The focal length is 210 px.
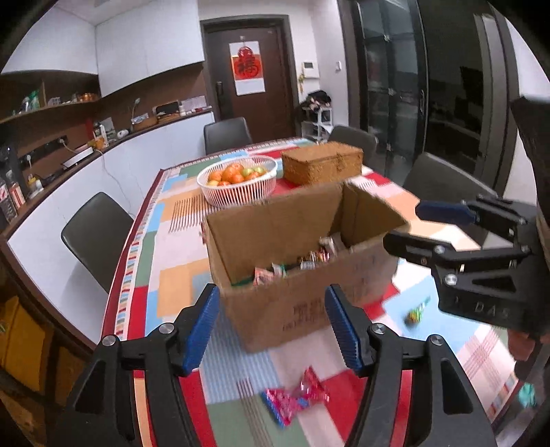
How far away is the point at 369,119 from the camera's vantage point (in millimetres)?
1628

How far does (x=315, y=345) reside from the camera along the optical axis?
0.26 metres

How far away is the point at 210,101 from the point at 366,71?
1531 millimetres

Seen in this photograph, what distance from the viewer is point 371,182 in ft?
2.04

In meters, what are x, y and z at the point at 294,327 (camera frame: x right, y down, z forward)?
(0.027, 0.116, 0.244)

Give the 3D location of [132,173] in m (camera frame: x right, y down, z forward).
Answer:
(-1.303, -0.557, 1.590)

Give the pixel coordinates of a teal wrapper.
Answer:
[528,395]

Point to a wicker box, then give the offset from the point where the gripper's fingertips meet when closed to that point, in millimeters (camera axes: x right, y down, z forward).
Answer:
(323,161), offset (148, -247, 451)

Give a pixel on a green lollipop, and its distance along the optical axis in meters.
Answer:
(414,315), 0.247 meters

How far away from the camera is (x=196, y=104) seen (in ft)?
5.60

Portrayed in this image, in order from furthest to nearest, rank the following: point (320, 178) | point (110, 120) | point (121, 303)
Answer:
1. point (110, 120)
2. point (320, 178)
3. point (121, 303)

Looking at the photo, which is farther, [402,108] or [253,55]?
[253,55]

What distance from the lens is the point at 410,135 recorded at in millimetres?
1244

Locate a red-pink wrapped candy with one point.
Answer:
(295, 395)

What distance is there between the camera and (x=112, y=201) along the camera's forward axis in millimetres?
752

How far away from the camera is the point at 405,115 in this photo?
1192 mm

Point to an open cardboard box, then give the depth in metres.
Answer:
[292,303], 0.207 metres

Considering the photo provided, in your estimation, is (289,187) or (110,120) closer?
(289,187)

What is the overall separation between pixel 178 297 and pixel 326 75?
7.997 feet

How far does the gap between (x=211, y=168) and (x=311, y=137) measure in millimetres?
1837

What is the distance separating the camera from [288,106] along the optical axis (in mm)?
2193

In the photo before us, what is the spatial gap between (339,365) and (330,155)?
559mm
